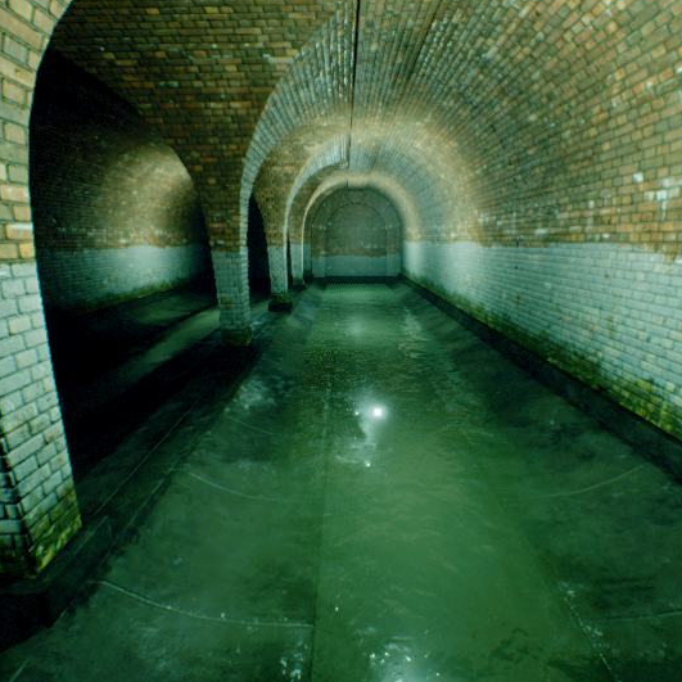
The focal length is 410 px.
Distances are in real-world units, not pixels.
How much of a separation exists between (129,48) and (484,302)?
7.04 meters

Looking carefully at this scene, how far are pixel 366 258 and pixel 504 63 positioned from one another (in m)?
16.6

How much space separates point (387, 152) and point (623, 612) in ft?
37.5

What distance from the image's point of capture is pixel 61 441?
2.43 m

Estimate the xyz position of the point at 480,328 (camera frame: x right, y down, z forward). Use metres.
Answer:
(2.89, -0.25, 8.45)

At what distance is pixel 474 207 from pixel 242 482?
750 centimetres

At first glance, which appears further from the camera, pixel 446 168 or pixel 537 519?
pixel 446 168

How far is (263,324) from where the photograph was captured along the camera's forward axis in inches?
398

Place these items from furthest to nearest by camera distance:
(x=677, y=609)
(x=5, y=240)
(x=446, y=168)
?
1. (x=446, y=168)
2. (x=677, y=609)
3. (x=5, y=240)

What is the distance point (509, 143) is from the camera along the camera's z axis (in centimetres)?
626

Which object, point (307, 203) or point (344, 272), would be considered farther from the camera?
point (344, 272)

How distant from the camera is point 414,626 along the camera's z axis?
2.64 metres

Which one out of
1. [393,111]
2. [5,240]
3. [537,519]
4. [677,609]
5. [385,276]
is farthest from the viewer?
[385,276]

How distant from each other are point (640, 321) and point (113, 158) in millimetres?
11516

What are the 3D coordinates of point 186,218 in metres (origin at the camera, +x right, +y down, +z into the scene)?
(-6.40, -5.05, 17.28)

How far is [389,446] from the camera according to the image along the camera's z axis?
4.99 metres

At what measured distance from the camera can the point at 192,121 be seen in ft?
18.9

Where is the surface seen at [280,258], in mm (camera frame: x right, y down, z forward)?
(-1688, -2294, 11613)

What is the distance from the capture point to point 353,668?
238 centimetres

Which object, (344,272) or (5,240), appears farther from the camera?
(344,272)

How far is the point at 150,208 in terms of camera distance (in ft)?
45.7

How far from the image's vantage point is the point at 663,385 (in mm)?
3720

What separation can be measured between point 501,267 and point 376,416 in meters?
3.83
